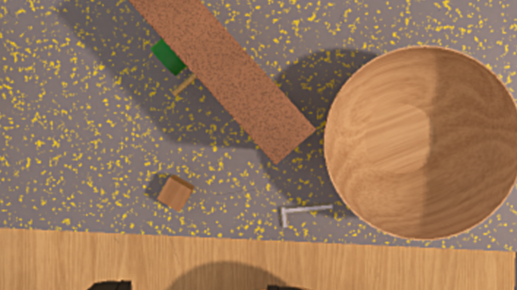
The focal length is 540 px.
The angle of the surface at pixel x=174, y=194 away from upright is 90 deg.
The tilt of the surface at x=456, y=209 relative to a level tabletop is 65 deg.
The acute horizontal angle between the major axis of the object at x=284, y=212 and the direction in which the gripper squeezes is 7 deg.
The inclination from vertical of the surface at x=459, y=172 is 42 deg.
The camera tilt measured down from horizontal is 86 deg.
